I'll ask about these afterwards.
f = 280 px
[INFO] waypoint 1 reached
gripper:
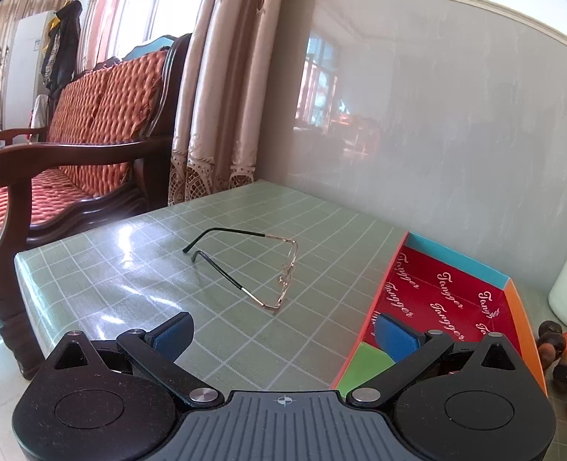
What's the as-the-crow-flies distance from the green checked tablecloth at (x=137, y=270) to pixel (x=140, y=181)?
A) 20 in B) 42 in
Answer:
A)
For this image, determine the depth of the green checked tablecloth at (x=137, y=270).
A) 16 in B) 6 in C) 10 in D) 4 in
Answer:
C)
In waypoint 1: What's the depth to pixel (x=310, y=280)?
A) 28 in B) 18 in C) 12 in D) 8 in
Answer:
C)
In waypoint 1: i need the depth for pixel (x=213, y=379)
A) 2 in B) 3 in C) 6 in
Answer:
C)
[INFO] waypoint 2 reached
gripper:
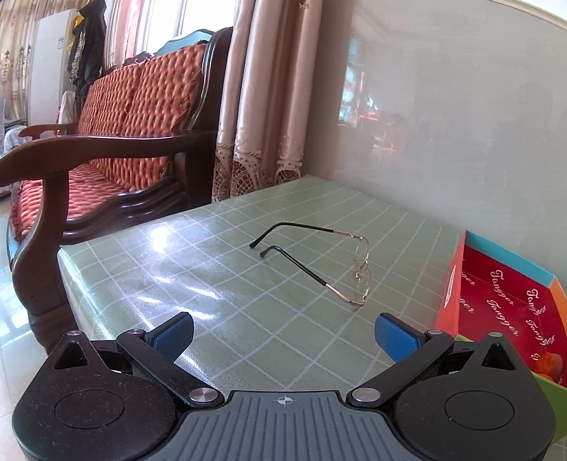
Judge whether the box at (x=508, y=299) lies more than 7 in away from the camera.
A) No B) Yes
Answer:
B)
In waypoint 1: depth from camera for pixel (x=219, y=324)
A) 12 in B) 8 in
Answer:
B)
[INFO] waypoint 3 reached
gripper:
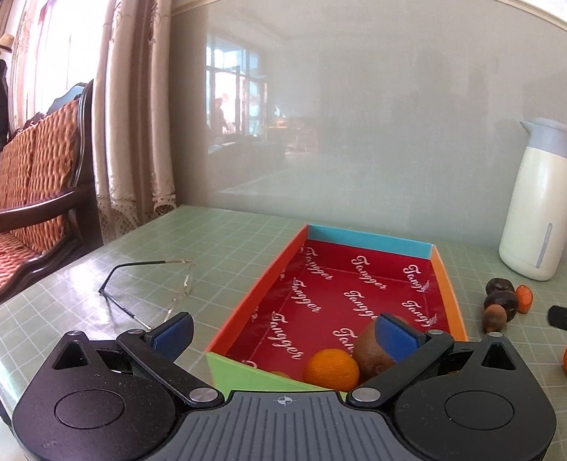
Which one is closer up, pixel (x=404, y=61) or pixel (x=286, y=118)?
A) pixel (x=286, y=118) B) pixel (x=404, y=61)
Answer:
B)
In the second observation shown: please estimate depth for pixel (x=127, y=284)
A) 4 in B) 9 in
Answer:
B)
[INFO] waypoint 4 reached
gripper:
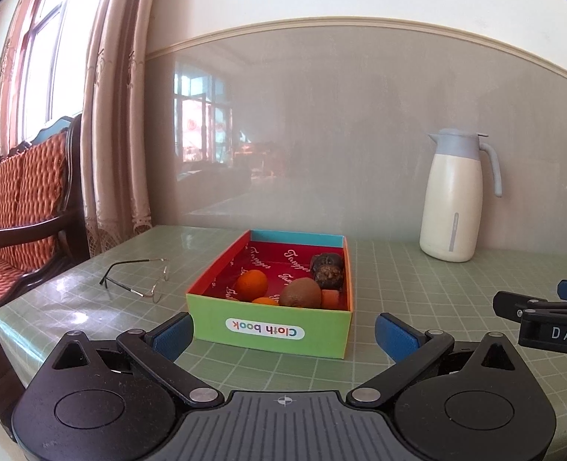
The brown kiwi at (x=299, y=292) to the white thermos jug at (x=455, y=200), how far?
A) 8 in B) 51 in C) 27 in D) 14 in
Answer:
D)
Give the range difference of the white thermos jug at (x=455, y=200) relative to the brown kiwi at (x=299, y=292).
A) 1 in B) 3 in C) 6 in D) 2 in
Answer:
C)
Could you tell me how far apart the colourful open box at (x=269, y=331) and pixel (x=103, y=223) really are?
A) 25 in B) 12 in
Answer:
A)
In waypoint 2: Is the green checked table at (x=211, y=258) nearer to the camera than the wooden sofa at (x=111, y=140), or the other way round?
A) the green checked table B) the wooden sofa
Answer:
A)
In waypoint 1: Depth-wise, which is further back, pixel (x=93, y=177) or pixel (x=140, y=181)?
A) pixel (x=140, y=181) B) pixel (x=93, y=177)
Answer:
B)
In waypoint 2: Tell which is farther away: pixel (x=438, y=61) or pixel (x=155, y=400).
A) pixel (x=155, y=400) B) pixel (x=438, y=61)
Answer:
B)
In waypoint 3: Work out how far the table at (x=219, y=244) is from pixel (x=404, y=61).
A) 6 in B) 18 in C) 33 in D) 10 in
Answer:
B)
